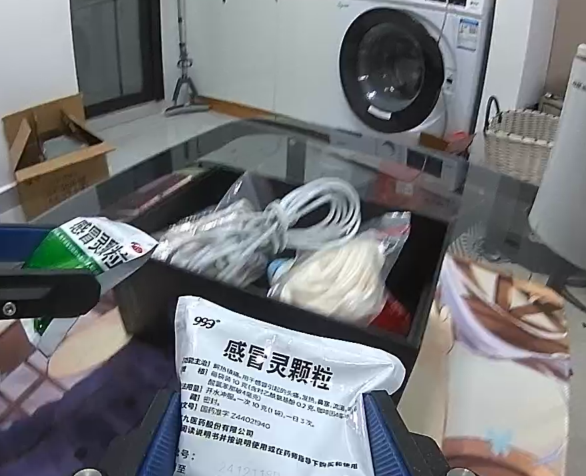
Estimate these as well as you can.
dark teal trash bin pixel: not in the image
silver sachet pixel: x=281, y=425
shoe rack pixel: can't see any shoe rack
